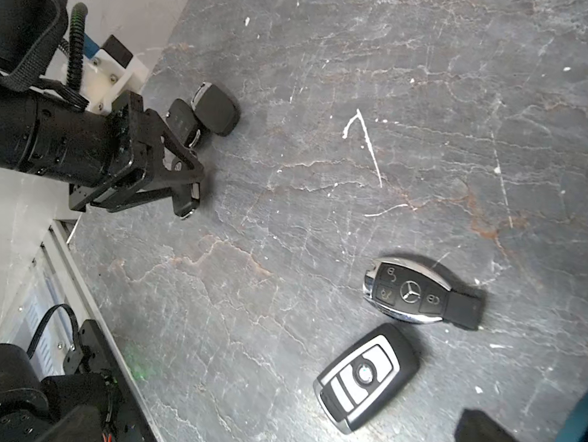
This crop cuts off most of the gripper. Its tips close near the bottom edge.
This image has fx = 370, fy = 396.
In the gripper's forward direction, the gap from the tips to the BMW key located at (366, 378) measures 10.6 cm.
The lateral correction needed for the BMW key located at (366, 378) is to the right.
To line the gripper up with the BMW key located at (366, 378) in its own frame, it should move 5.2 cm to the right and 10.6 cm down.
